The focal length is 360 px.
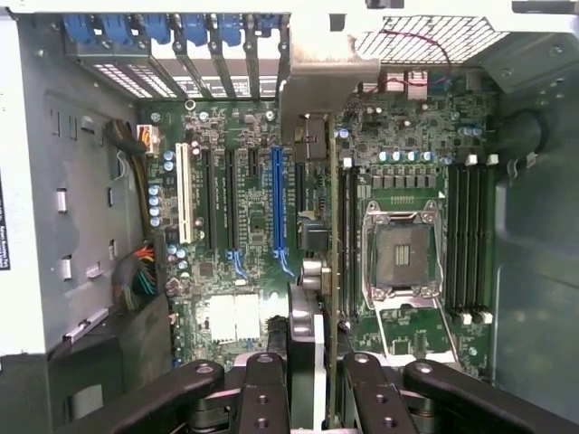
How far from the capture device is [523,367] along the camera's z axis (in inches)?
11.95

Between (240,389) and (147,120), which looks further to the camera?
(147,120)

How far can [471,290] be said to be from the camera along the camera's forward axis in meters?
0.34

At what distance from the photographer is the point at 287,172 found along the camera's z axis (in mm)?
320

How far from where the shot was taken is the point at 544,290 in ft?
0.91

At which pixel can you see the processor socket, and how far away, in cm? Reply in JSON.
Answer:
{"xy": [398, 252], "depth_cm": 33.3}

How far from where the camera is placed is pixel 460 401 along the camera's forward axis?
0.09m

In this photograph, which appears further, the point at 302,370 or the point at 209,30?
the point at 209,30

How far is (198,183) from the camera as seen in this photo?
31.6 cm

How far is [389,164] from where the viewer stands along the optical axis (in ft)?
1.07

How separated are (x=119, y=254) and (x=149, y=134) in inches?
3.90

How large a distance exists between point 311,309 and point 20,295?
0.489 feet

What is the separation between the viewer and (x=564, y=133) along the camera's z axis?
254 mm

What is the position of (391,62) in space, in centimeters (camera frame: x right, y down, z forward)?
(8.1, -12.5, 27.9)

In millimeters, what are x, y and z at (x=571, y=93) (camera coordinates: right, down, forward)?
(197, -89, 246)

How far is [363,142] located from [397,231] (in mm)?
88

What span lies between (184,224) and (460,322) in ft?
0.88

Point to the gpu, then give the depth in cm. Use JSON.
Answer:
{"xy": [308, 316], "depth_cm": 12.5}

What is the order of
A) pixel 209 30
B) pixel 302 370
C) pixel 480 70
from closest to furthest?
pixel 302 370
pixel 209 30
pixel 480 70
